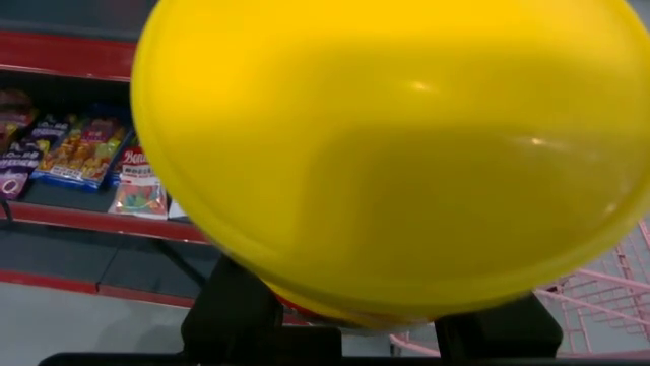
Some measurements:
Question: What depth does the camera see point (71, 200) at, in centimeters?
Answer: ~70.8 cm

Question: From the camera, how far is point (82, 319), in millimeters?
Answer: ~1011 mm

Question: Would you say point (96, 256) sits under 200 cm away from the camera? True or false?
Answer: true

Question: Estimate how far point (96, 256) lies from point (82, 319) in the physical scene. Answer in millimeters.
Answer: ~188 mm

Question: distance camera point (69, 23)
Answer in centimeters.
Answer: ~35.9 cm

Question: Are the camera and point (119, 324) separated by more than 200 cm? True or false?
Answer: false

